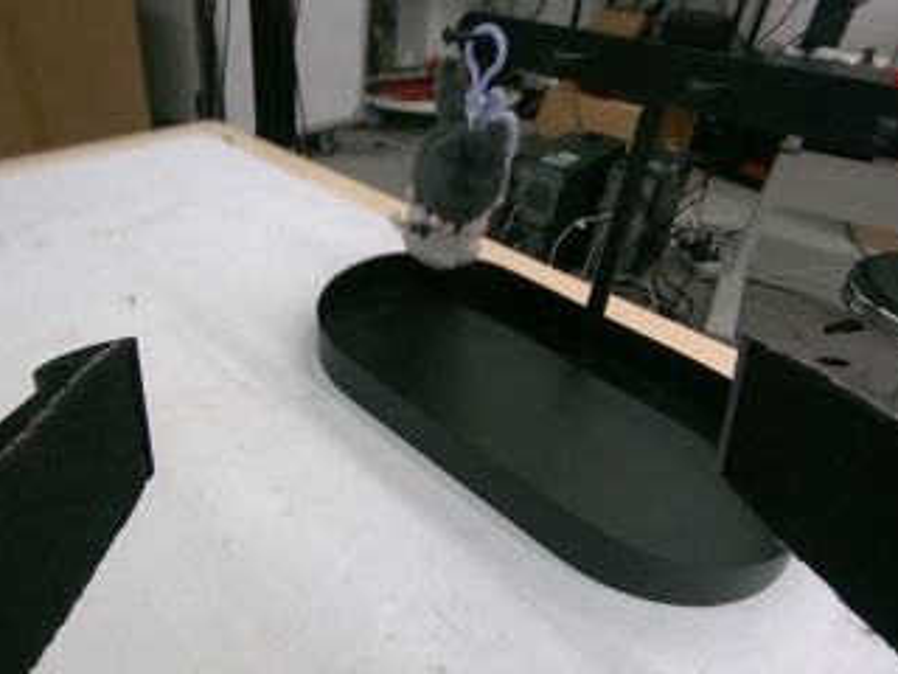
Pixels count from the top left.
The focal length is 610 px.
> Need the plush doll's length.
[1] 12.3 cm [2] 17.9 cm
1
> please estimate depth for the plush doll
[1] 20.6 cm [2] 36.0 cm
2
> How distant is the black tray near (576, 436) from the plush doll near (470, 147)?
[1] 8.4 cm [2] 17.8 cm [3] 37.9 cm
2
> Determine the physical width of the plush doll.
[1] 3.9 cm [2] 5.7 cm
2
